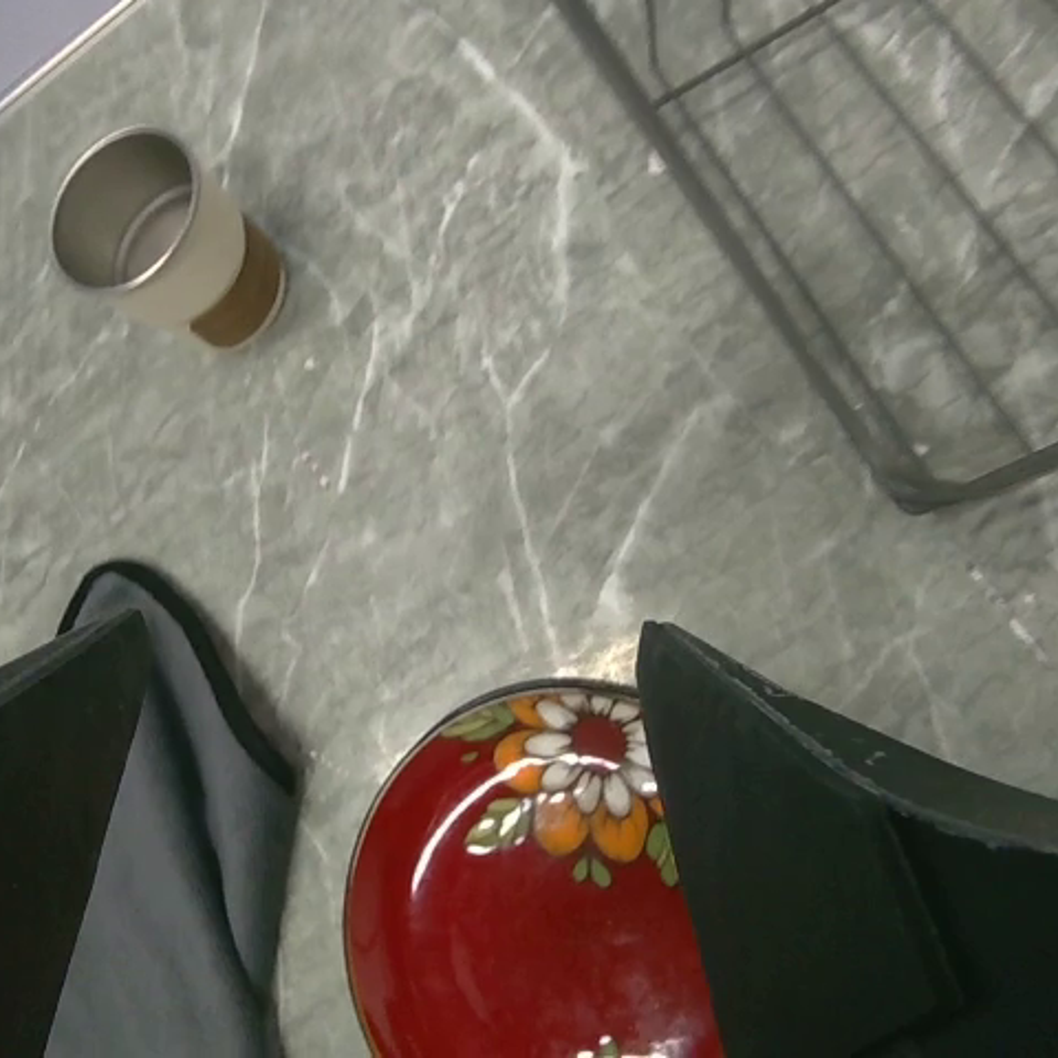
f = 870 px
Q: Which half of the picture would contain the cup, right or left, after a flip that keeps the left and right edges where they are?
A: Left
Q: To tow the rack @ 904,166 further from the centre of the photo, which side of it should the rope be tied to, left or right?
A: Right
